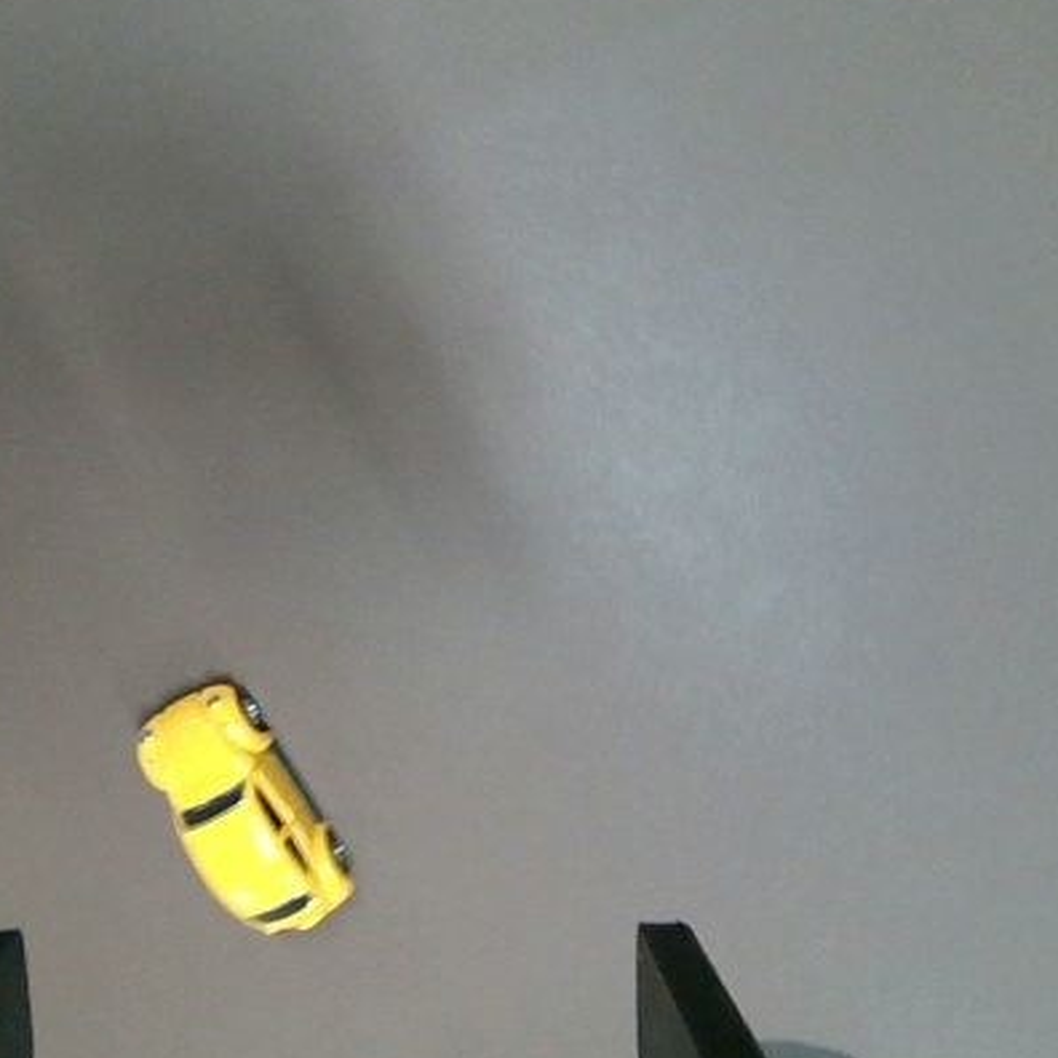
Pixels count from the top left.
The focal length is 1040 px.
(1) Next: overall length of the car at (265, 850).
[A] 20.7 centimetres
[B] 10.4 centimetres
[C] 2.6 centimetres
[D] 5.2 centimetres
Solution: B
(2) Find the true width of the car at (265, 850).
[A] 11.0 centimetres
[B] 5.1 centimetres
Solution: B
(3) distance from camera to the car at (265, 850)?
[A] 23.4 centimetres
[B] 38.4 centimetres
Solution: B
